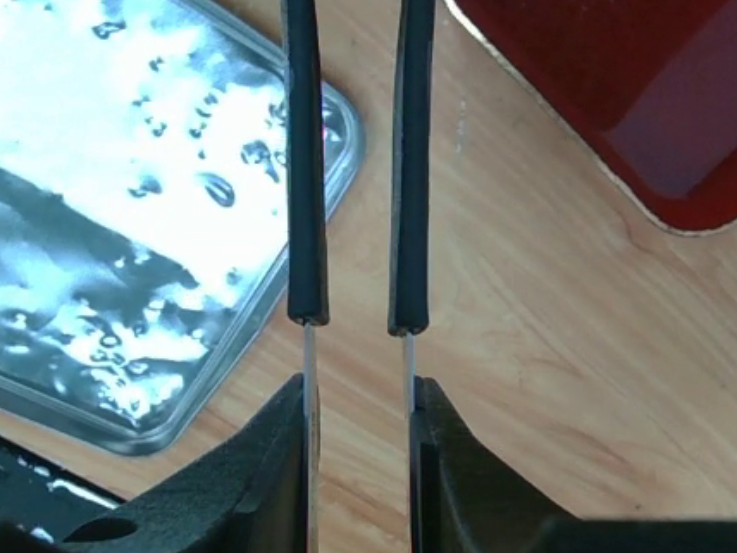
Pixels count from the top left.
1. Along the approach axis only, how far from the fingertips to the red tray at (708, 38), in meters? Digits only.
0.171
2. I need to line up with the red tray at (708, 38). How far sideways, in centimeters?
12.3 right
